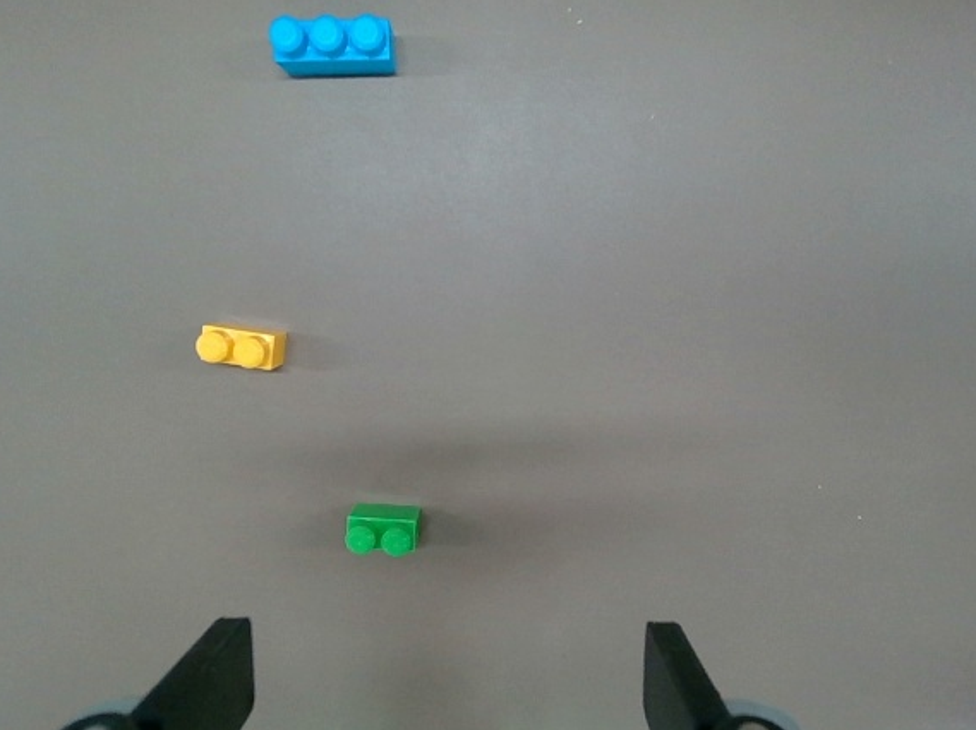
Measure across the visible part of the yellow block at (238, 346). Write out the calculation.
True size ≈ 7.1 cm
Opposite edges: (196, 342), (283, 351)
Size in the image = √((283 - 196)² + (351 - 342)²) = 87 px
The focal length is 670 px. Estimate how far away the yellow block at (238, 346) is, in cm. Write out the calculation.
Depth = focal length · true size / size in the image = 670 · 7.1 / 87 = 54.7 cm
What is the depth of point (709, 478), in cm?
64.4
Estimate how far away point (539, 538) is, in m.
0.652
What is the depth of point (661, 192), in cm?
59.7
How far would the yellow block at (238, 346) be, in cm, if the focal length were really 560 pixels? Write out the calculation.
Depth = focal length · true size / size in the image = 560 · 7.1 / 87 = 45.7 cm
